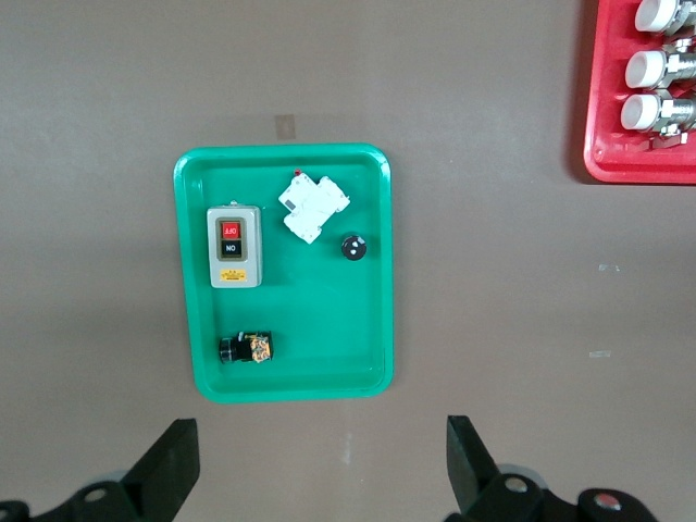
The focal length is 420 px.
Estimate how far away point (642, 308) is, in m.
0.591
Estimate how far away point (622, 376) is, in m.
0.610
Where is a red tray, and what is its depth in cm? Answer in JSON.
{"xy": [617, 158], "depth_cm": 54.6}
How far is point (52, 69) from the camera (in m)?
0.500
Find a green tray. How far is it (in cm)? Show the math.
Location: (324, 305)
Opposite edges: (280, 146), (290, 399)
Apparent size = √((290 - 280)² + (399 - 146)²) = 253 px
Physical size ≈ 32.9 cm
Distance = focal length · physical size / apparent size = 420 · 32.9 / 253 = 54.6 cm
